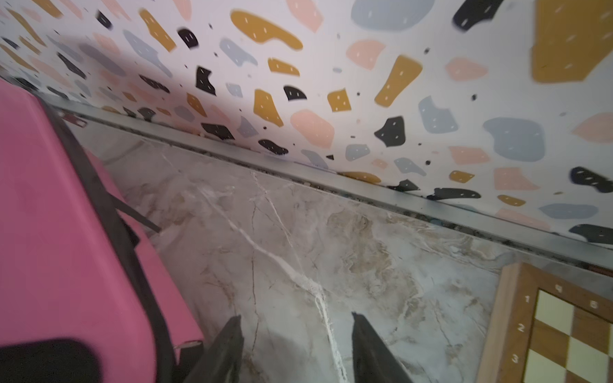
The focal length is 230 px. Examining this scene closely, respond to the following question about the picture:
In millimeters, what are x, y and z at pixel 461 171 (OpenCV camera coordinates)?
(167, -20, 259)

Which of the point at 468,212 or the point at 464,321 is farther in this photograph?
the point at 468,212

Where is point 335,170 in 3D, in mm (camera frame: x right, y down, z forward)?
(41, -28, 346)

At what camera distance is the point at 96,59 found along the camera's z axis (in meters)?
0.320

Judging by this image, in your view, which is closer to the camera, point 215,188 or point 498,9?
point 498,9

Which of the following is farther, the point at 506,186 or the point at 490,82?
the point at 506,186

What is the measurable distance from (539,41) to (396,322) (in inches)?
9.40

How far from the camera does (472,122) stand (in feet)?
0.683

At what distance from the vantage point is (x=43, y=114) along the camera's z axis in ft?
0.636

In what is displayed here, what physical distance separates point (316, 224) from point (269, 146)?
0.453 feet

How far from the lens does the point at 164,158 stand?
1.197ft

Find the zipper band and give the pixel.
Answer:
(114,213)

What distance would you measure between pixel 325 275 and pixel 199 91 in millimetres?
272

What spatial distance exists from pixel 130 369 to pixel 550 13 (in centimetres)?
30.2

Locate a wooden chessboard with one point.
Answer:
[579,341]

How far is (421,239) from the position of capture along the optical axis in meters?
0.278

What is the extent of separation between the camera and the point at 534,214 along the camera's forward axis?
27.2 centimetres

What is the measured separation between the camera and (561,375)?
196mm

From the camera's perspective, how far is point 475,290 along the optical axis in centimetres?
25.2
